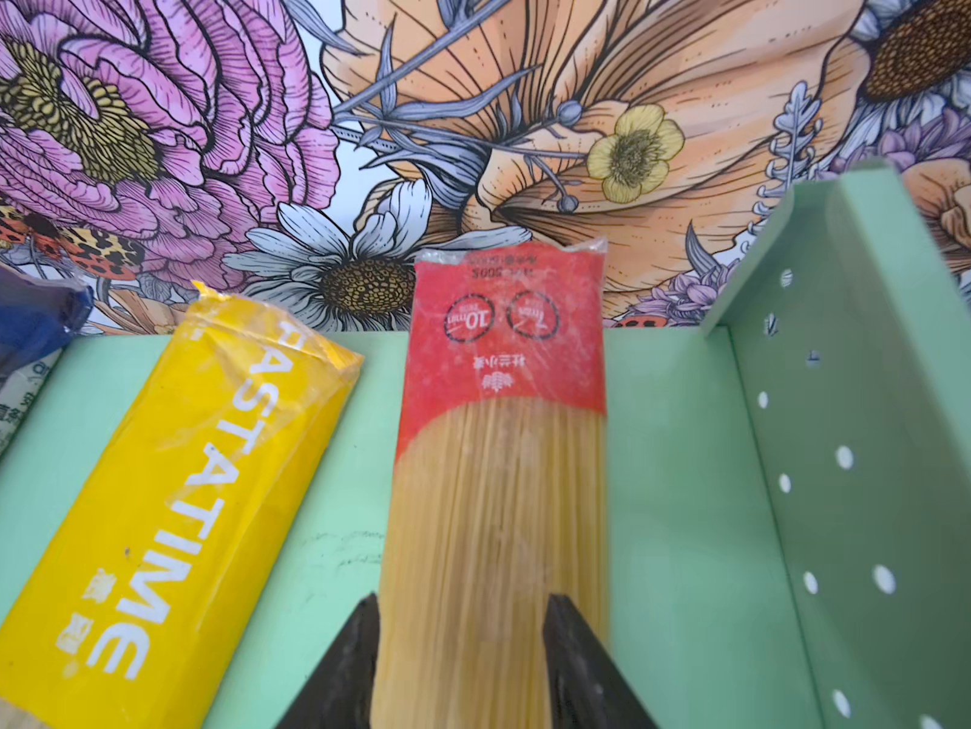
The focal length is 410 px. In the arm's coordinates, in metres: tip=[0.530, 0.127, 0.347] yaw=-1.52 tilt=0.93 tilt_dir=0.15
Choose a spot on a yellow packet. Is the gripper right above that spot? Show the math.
Yellow packet: at (120, 633)
Going straight down, the gripper lands at: (483, 610)
Gap right in the picture ~ -0.122 m
Gap up in the picture ~ -0.009 m
Picture right, in the arm's axes = (cos(yaw), sin(yaw)) = (cos(-1.52), sin(-1.52)) = (0.051, -0.999)
Picture up, in the arm's axes = (-sin(yaw), cos(yaw)) = (0.999, 0.051)
Move = gap right * picture right + gap up * picture up = -0.122 * (0.051, -0.999) + (-0.009) * (0.999, 0.051) = (-0.015, 0.121) m
New position = tip + move = (0.530, 0.127) + (-0.015, 0.121) = (0.515, 0.248) m
Length of the move = sqrt((-0.015)**2 + 0.121**2) = 0.122 m
Lined up (within 0.02 m)? 0.122 >= 0.02, so no
